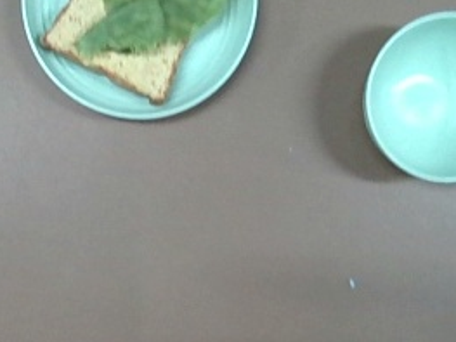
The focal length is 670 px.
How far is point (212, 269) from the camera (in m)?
0.61
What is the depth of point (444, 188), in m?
0.60
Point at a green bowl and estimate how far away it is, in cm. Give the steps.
Location: (449, 84)
Edges: (448, 13), (448, 183)
Span in pixels = 183 − 13 = 170 px
Physical span ≈ 13.7 cm
Depth = focal length × physical span ÷ span in pixels = 670 × 13.7 ÷ 170 = 54.0 cm
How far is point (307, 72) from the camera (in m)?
0.59
